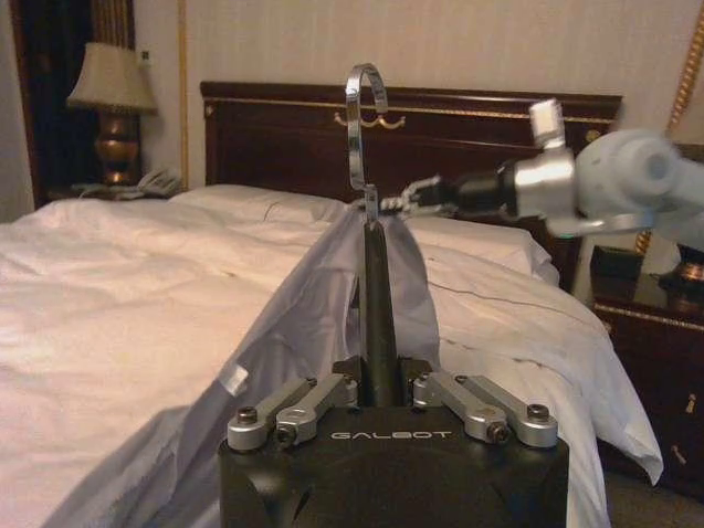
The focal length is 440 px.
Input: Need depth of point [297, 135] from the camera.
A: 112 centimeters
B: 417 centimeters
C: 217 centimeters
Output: C
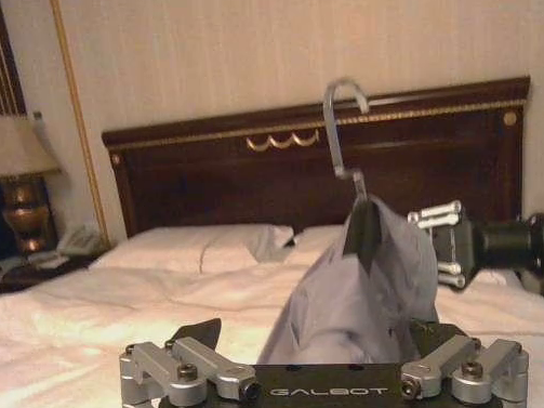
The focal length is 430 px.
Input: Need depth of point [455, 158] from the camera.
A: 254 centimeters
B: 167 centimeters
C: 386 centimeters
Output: B
